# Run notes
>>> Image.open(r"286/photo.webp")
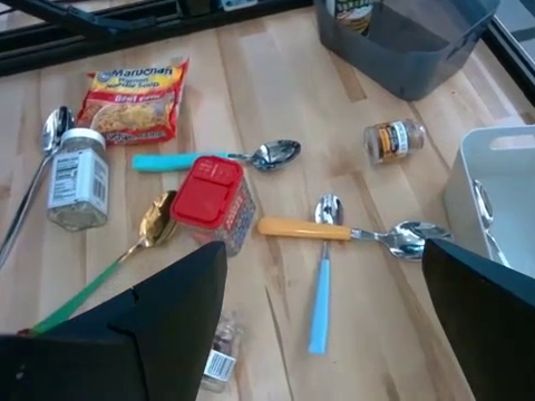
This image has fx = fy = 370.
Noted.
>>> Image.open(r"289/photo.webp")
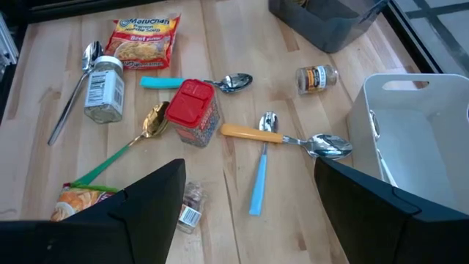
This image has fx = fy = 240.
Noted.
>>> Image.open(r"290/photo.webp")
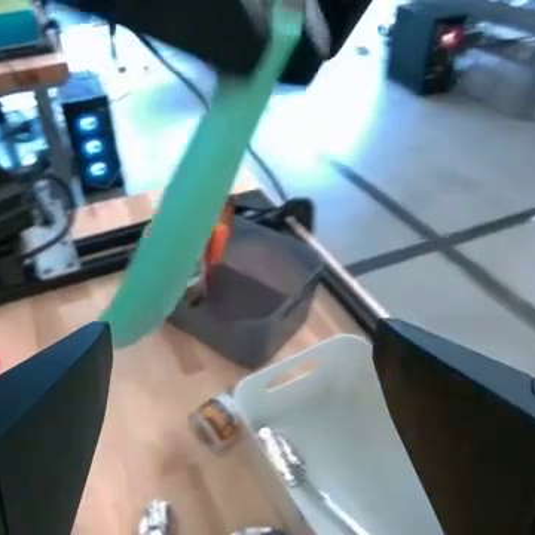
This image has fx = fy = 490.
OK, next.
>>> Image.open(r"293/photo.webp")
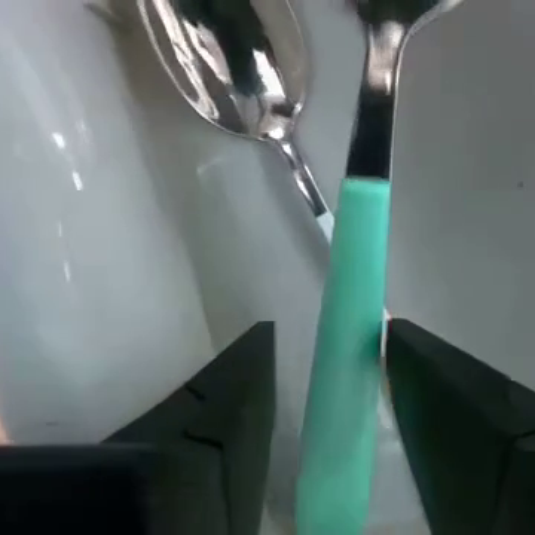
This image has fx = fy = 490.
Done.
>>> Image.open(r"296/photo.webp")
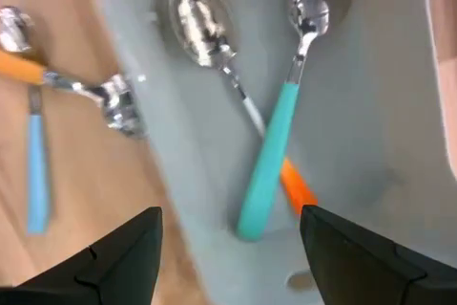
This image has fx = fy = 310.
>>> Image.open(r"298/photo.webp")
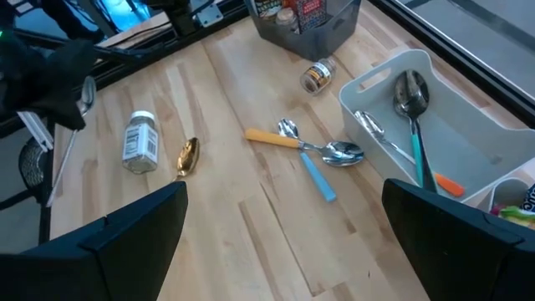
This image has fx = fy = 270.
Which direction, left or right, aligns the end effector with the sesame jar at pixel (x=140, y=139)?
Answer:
To center on the sesame jar at pixel (x=140, y=139), the arm must translate left.
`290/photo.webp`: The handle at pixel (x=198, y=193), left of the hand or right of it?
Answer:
To line up with the handle at pixel (x=198, y=193), the gripper must shift left.
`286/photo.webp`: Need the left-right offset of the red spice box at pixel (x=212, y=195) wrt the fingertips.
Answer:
Taken left-right from the claw, the red spice box at pixel (x=212, y=195) is located 3.4 inches left.
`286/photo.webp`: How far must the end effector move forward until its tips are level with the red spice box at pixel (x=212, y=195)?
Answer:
Counting only the direction the gripper points, the red spice box at pixel (x=212, y=195) is ahead of the jaw tips by 7.7 inches.
